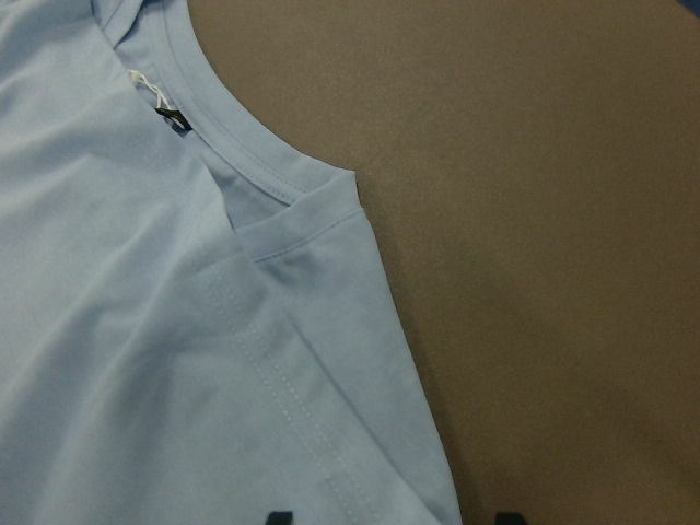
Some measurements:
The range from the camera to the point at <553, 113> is 0.210 m.
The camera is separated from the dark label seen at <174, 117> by 0.244 m.
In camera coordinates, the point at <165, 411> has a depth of 0.189 m.
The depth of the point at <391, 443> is 0.171 m.
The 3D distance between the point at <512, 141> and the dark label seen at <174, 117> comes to 0.157 m.
